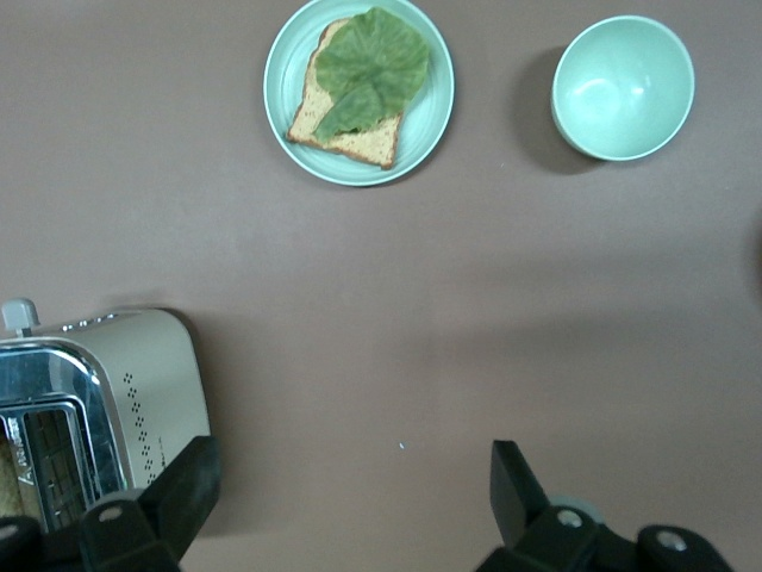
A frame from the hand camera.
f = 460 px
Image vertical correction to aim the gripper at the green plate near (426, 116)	up
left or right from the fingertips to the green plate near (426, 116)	right
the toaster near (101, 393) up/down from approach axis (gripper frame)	0.037 m down
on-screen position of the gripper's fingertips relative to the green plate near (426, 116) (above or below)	below
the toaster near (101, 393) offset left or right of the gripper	0.215 m to the left
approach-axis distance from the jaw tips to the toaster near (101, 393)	0.197 m
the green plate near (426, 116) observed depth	0.496 m
